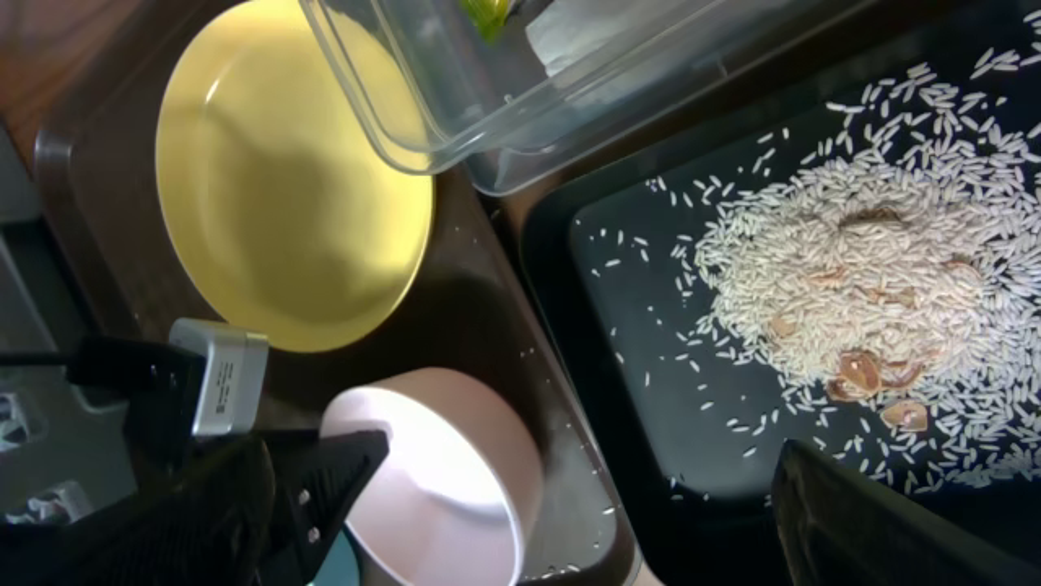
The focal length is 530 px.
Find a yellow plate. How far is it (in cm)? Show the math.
Position in the image: (298, 220)
Edges: (181, 59), (380, 321)
Apparent span = sqrt((380 - 181)^2 + (321 - 59)^2) = 329 px
True span: about 18.2 cm
Depth = focal length * true span / apparent span = 530 * 18.2 / 329 = 29.3 cm
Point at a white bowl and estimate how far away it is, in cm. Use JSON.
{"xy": [443, 515], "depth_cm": 29.0}
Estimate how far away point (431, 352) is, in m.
0.290
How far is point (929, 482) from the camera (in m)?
0.217
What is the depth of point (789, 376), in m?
0.228
